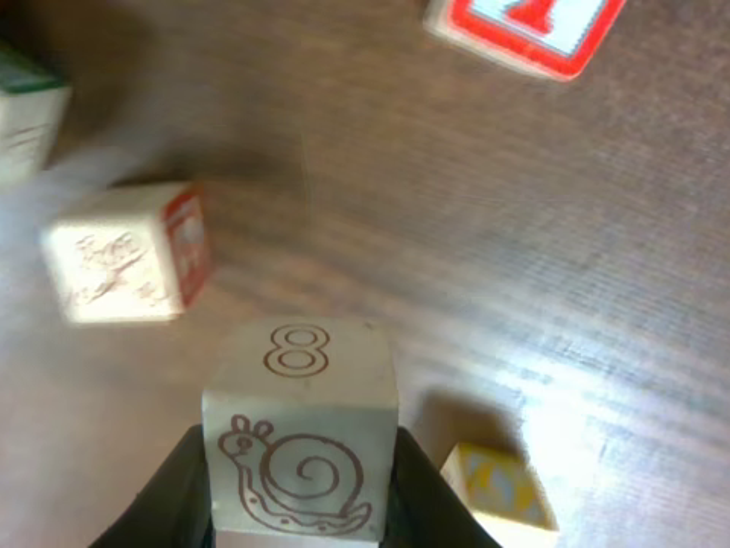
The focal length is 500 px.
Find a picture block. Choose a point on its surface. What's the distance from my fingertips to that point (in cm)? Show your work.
Where the fingertips would meet: at (295, 454), depth ≈ 9.5 cm
Picture block: at (298, 395), depth ≈ 7.8 cm
Forward = object depth − fingertip depth = 7.8 − 9.5 = -1.7 cm
Right of the fingertips ≈ 0.1 cm
Down from the fingertips ≈ -1.6 cm
Total distance = √(forward² + right² + down²) = √((-1.7)² + 0.1² + (-1.6)²) = 2.3 cm
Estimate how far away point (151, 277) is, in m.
0.121
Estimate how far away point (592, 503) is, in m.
0.175
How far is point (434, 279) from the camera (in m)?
0.146
